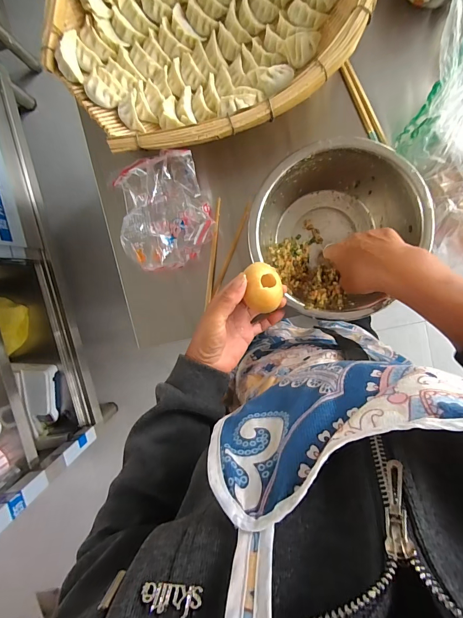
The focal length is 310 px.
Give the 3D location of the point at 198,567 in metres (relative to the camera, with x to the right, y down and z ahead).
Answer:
(-0.016, 0.123, 0.147)

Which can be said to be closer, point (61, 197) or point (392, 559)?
point (392, 559)

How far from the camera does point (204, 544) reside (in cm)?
15.6

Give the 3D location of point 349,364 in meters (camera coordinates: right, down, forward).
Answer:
(0.084, 0.039, 0.220)

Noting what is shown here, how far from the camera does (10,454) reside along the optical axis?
993 millimetres

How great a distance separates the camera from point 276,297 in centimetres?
36.4

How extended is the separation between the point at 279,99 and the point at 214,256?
0.780 ft

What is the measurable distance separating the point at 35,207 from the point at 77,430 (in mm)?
863

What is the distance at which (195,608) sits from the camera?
0.133 m

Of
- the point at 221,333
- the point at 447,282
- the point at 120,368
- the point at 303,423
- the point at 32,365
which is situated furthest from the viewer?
the point at 120,368

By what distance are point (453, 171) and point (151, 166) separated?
0.404 metres

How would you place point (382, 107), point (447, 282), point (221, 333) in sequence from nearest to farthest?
point (447, 282) < point (221, 333) < point (382, 107)

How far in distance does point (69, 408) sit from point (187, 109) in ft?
3.953

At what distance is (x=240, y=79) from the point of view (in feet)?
1.511

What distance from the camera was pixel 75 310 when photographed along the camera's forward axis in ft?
4.123

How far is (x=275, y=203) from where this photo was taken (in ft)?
1.515

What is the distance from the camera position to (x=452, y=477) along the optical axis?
155mm

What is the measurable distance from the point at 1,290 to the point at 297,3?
47.04 inches

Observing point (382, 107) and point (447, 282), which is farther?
point (382, 107)

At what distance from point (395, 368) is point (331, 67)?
0.389 metres

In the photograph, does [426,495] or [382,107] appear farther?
[382,107]

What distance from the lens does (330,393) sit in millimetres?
201

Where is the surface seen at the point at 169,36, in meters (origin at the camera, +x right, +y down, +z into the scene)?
(-0.092, -0.408, 0.464)
